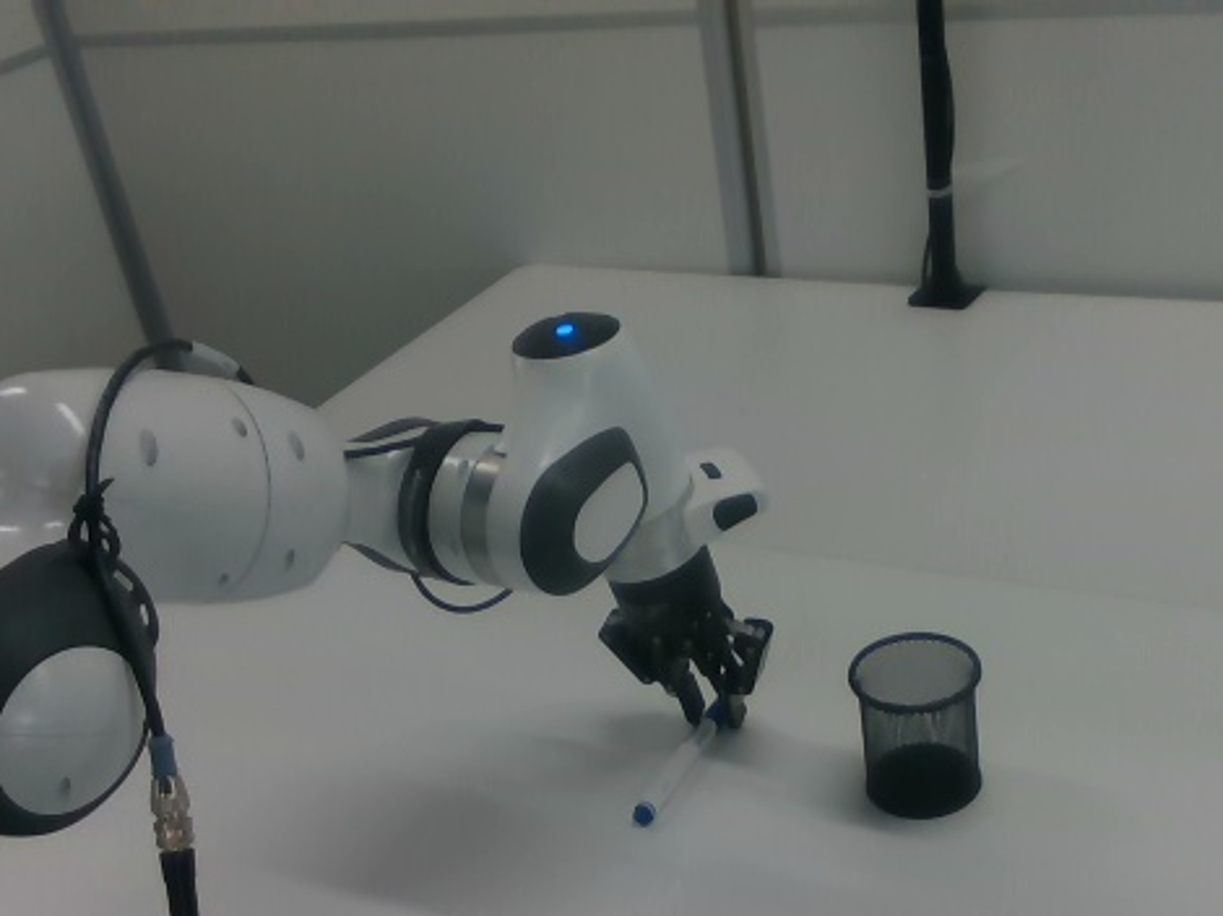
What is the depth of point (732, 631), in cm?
112.5
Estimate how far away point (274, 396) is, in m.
0.763
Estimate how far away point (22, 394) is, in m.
0.671
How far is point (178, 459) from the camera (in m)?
0.695
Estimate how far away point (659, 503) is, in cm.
103.0
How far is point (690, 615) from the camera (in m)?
1.099
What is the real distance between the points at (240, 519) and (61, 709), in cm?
15.0
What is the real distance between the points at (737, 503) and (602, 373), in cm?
15.2
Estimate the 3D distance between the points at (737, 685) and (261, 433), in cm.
49.5
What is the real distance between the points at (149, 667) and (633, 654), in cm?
55.4
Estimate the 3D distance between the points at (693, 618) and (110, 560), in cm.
50.8
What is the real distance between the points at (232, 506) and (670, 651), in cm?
48.4
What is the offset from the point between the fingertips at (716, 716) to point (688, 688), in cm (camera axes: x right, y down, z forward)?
-2.2, -2.3, -1.3
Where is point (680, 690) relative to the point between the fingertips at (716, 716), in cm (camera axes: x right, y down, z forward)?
-2.8, -2.1, -2.1
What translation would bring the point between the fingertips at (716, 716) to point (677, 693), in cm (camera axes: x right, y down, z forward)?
-2.9, -1.9, -2.1
